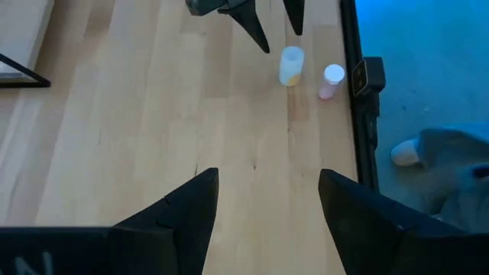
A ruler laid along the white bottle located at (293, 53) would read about 0.062 m.
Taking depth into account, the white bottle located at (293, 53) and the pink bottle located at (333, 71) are 0.061 m apart.
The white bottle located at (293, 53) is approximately 0.030 m in width.
